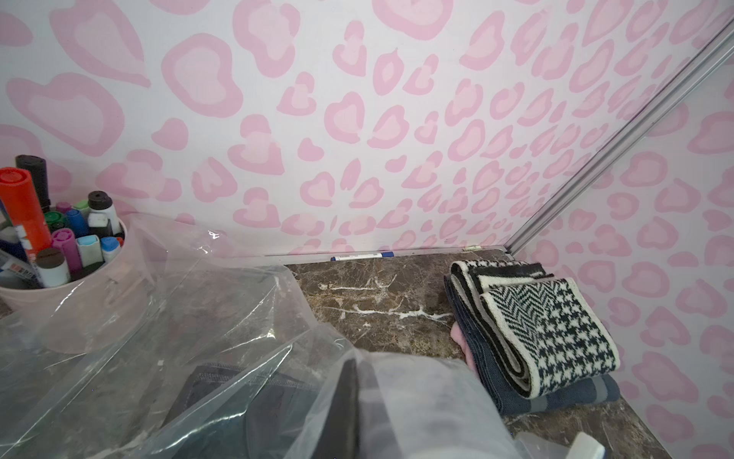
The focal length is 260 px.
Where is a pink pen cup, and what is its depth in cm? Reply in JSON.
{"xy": [62, 236], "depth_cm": 20.3}
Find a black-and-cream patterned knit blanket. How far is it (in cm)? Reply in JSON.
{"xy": [546, 335], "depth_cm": 41.4}
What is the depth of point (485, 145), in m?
0.46
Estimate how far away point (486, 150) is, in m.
0.47
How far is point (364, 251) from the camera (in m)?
0.55
